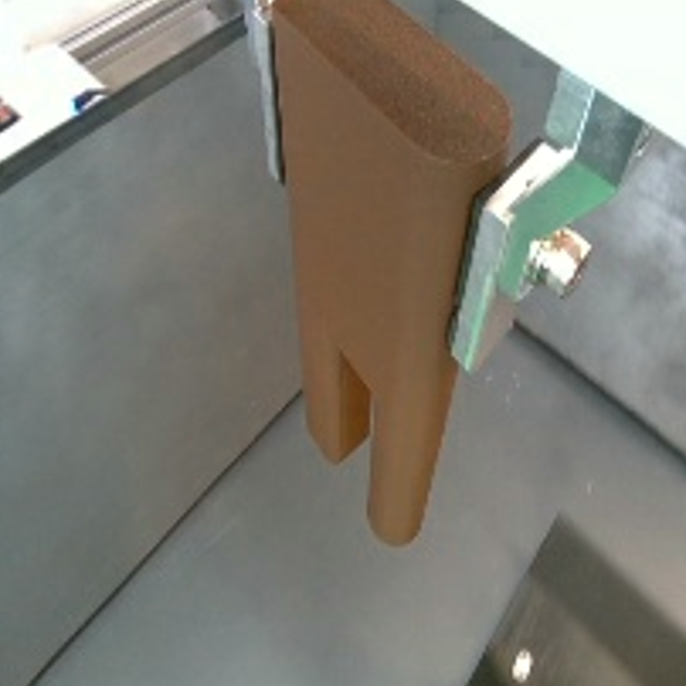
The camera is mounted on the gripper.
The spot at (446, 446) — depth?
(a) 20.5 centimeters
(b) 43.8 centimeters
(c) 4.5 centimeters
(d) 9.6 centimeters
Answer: b
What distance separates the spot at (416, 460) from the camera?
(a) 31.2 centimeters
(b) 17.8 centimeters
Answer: b
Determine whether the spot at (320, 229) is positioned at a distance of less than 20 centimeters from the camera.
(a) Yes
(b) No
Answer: a
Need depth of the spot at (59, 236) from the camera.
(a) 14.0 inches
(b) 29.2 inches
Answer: a
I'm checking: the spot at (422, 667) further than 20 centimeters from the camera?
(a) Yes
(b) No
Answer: a
